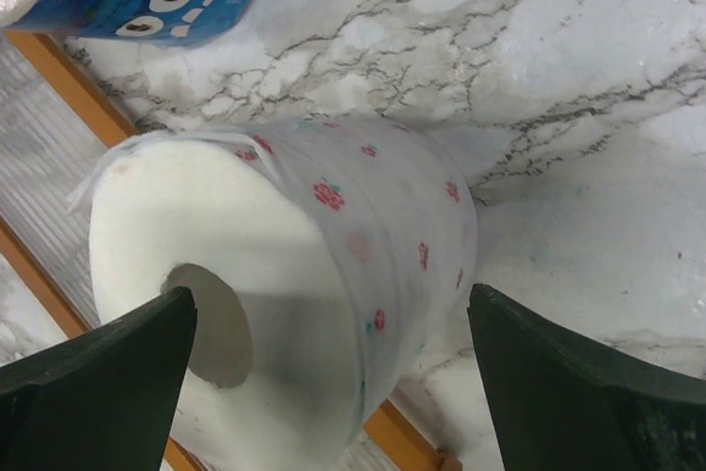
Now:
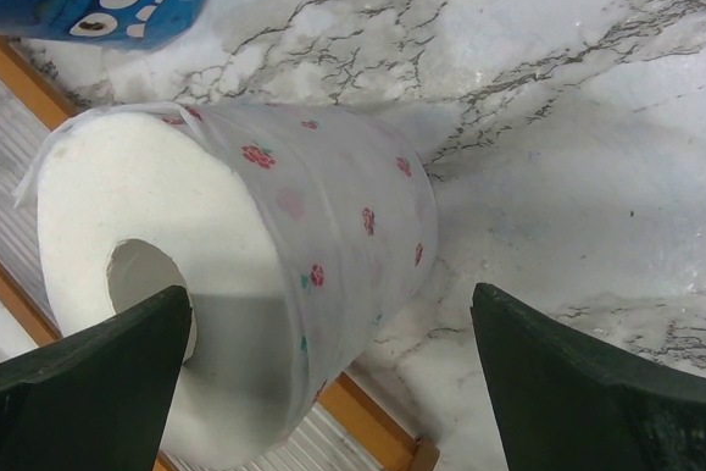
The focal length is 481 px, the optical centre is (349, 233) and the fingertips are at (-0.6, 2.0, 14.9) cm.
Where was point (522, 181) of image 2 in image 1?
[569, 213]
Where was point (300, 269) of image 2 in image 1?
[365, 315]
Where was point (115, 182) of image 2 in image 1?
[178, 206]
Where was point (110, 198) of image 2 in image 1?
[171, 220]
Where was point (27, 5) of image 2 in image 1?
[79, 10]
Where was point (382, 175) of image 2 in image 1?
[434, 202]
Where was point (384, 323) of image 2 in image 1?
[424, 348]
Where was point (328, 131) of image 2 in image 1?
[387, 158]
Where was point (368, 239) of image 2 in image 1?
[422, 274]
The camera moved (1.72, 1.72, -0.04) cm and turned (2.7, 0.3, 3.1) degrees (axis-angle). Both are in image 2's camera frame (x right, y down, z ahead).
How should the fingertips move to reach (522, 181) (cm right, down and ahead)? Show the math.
Same point in image 1: (569, 213)
Lens distortion: small
Without the rotation = (569, 213) rotated by (-2.7, -0.3, -3.1) degrees = (565, 224)
Parallax in x = 565 - 522 = 43 px
Pixels from centre = 565 - 349 = 216 px
Depth = (focal length * move right - pixels from centre * move ahead) / parallax = (481 * 1.72 - 216 * (-0.04)) / 43 = (827.32 - (-8.64)) / 43 = 835.96 / 43 = 19.4 cm
Right of the camera = (x - centre x) * depth / focal length = (522 - 349) * 19.4 / 481 = 7.0 cm
Down from the camera = (y - centre y) * depth / focal length = (181 - 233) * 19.4 / 481 = -2.1 cm
From the fingertips = (right, down, depth) - fingertips = (7.0, -2.1, 19.4) - (-0.6, 2.0, 14.9) = (7.6, -4.1, 4.5) cm
Is that point where the fingertips would close? no
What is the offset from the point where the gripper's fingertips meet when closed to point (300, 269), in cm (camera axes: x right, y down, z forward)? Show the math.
Same point in image 1: (365, 315)
Lens distortion: small
Without the rotation = (365, 315) rotated by (-2.7, -0.3, -3.1) degrees = (368, 338)
Parallax in y = 338 - 269 = 69 px
Pixels from centre = 338 - 233 = 105 px
Depth = (focal length * move down - pixels from centre * move ahead) / parallax = (481 * 1.72 - 105 * (-0.04)) / 69 = (827.32 - (-4.2)) / 69 = 831.52 / 69 = 12.1 cm
Right of the camera = (x - centre x) * depth / focal length = (300 - 349) * 12.1 / 481 = -1.2 cm
Down from the camera = (y - centre y) * depth / focal length = (269 - 233) * 12.1 / 481 = 0.9 cm
From the fingertips = (right, down, depth) - fingertips = (-1.2, 0.9, 12.1) - (-0.6, 2.0, 14.9) = (-0.6, -1.1, -2.8) cm
Is that point where the fingertips would close? no
